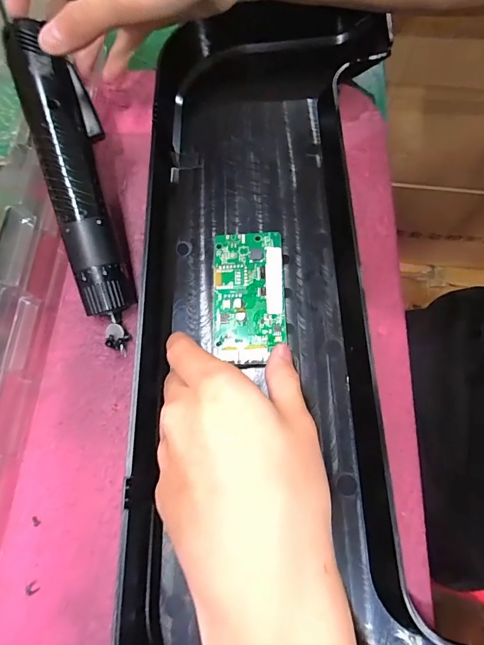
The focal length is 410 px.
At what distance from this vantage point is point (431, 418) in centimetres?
39.9

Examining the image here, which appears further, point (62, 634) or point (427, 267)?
point (427, 267)

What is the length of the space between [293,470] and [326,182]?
0.221m

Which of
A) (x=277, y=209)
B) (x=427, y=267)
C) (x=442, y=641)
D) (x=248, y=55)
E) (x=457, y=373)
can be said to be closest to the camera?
(x=442, y=641)

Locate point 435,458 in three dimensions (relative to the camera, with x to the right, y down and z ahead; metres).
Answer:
(0.181, 0.126, 0.386)

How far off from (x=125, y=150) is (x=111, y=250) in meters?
0.115

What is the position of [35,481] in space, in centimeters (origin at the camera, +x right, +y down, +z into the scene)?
(-12.8, 9.8, 26.4)

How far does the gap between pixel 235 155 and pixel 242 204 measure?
44 millimetres

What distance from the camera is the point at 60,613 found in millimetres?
239

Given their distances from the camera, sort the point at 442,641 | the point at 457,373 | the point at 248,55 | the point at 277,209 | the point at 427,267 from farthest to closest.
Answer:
the point at 427,267, the point at 457,373, the point at 248,55, the point at 277,209, the point at 442,641

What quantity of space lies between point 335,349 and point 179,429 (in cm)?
12.4

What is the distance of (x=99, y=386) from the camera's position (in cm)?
27.9

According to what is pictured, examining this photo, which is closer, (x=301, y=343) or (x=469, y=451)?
(x=301, y=343)

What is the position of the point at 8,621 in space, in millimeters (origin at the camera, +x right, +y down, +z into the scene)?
(-129, 164, 239)

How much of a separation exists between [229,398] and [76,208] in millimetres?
170

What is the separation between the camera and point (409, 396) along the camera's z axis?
10.11 inches

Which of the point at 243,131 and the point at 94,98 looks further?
the point at 94,98

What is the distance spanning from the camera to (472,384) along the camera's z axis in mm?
390

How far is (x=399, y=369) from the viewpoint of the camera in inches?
10.28

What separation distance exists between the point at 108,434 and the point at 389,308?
0.663 ft

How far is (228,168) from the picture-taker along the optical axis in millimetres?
316

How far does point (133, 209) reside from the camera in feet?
1.057

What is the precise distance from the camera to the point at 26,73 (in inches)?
9.98
